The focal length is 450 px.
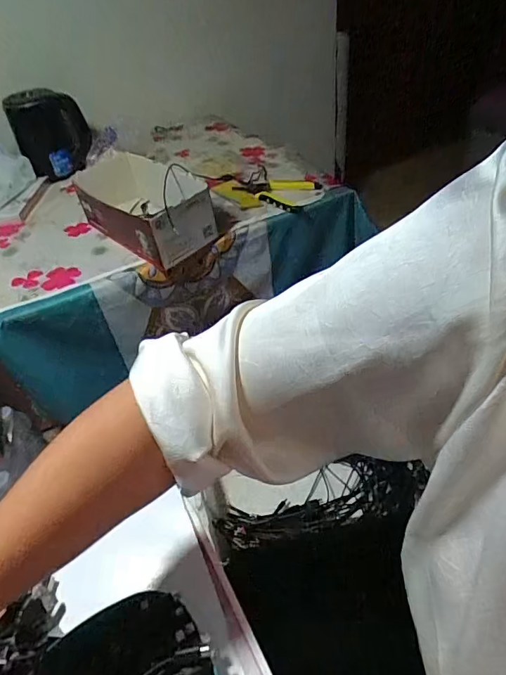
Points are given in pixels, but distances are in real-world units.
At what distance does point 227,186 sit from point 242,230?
0.15m

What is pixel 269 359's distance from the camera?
0.28 meters

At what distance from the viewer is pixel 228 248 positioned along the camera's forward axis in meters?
0.81

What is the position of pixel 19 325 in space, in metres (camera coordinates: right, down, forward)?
(-0.348, -0.017, 0.678)

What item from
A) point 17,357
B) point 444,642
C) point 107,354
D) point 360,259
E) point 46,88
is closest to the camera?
point 360,259

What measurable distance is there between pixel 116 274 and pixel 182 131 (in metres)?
0.56

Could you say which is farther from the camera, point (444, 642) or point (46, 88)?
point (46, 88)

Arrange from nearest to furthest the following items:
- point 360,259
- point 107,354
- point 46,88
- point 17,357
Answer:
point 360,259 < point 17,357 < point 107,354 < point 46,88

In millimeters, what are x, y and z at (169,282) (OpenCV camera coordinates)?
(-143, -94, 776)

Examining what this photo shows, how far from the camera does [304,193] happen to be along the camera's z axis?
890 millimetres

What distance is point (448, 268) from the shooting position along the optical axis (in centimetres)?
21.8

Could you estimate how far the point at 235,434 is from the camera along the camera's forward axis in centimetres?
29.5

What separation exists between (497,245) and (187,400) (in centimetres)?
19.3

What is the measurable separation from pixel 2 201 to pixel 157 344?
2.406ft

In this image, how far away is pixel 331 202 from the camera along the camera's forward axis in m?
0.85

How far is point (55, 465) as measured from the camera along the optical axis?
0.29m

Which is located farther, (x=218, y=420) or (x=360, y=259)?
(x=218, y=420)

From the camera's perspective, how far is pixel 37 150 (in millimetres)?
947

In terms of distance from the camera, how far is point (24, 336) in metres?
0.69

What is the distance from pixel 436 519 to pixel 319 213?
66.5cm

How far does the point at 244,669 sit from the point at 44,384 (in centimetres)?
56.8

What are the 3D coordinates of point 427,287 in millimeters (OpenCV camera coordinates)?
(86, -24, 224)

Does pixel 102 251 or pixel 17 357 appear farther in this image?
pixel 102 251
